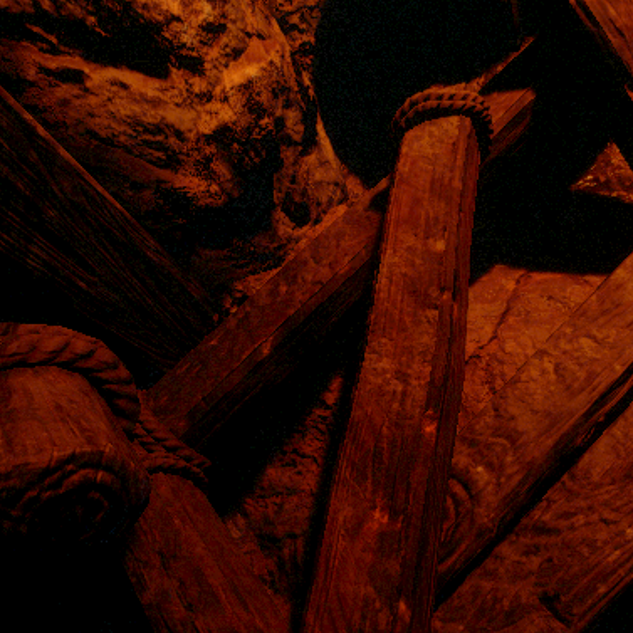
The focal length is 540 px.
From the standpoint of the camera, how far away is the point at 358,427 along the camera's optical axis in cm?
103

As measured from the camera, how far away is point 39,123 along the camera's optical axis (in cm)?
135

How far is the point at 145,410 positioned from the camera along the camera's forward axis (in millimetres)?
1516

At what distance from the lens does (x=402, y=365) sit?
106 cm

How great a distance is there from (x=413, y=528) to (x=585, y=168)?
1669mm

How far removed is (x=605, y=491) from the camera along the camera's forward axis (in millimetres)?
1040

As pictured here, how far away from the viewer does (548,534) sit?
1045mm

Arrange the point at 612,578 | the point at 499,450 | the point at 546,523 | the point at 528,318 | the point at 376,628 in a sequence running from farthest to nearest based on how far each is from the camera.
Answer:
the point at 528,318 > the point at 499,450 > the point at 546,523 > the point at 612,578 > the point at 376,628

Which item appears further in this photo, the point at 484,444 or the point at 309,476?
the point at 309,476

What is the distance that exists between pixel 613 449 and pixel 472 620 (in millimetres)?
485

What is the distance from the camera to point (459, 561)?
3.64 feet

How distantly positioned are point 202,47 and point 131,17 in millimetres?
192

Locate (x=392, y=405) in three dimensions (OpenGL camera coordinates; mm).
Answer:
(150, -177, -1021)

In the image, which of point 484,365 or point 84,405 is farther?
point 484,365

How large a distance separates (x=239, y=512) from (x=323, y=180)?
3.79 feet

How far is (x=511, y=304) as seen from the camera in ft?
5.92

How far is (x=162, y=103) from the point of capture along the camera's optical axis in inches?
56.9

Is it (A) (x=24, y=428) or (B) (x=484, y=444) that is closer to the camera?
(A) (x=24, y=428)

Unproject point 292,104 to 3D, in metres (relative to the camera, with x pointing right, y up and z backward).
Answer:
(-0.05, 0.63, -1.78)

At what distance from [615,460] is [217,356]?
1070 millimetres

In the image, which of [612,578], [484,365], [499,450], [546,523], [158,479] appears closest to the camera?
[612,578]

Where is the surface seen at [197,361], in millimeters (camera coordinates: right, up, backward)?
(-326, -141, -1596)

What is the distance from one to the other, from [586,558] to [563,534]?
0.07 metres
